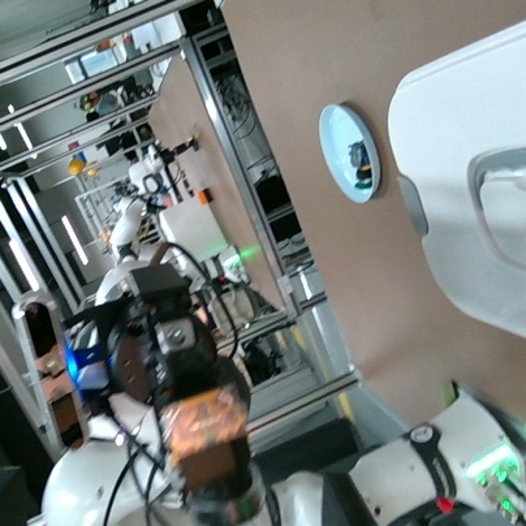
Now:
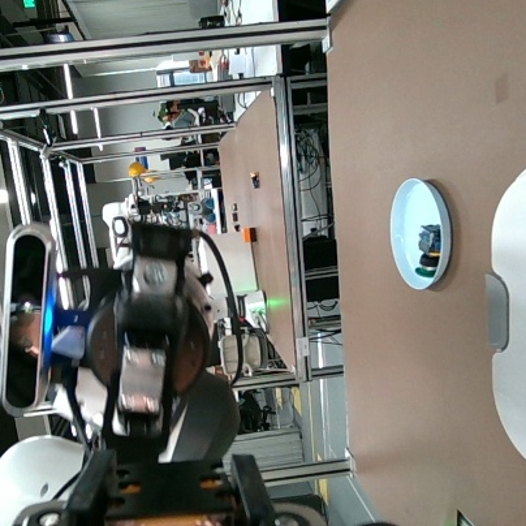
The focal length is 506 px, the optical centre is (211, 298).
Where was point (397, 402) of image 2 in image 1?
[378, 307]
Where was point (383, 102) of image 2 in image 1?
[284, 41]
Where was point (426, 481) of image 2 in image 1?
[420, 365]
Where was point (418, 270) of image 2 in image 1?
[357, 185]
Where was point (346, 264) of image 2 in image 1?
[298, 198]
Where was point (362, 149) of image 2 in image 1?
[279, 88]
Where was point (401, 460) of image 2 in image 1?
[396, 355]
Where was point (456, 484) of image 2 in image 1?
[444, 359]
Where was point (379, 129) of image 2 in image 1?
[288, 67]
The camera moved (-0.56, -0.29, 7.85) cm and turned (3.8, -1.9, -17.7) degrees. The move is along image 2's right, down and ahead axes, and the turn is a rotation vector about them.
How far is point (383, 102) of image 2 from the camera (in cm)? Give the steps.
Same point in image 1: (284, 41)
Lens distortion: small
Without the rotation = (284, 41) rotated by (-3.8, 1.9, 17.7) degrees = (367, 115)
Disparity in x = 367 - 383 = -16 px
Pixels from centre = 367 - 211 = 156 px
Depth = (focal length × move right - pixels from centre × move ahead) / disparity = (506 × (-0.56) - 156 × 7.85) / (-16) = (-283.36 - 1224.6) / (-16) = -1507.96 / (-16) = 94.2 cm
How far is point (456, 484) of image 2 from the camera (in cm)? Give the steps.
Same point in image 1: (444, 359)
Lens distortion: small
Without the rotation = (444, 359) rotated by (-3.8, 1.9, 17.7) degrees = (432, 467)
Disparity in x = 432 - 456 = -24 px
Pixels from centre = 432 - 211 = 221 px
Depth = (focal length × move right - pixels from centre × move ahead) / disparity = (506 × (-0.56) - 221 × 7.85) / (-24) = (-283.36 - 1734.85) / (-24) = -2018.21 / (-24) = 84.1 cm
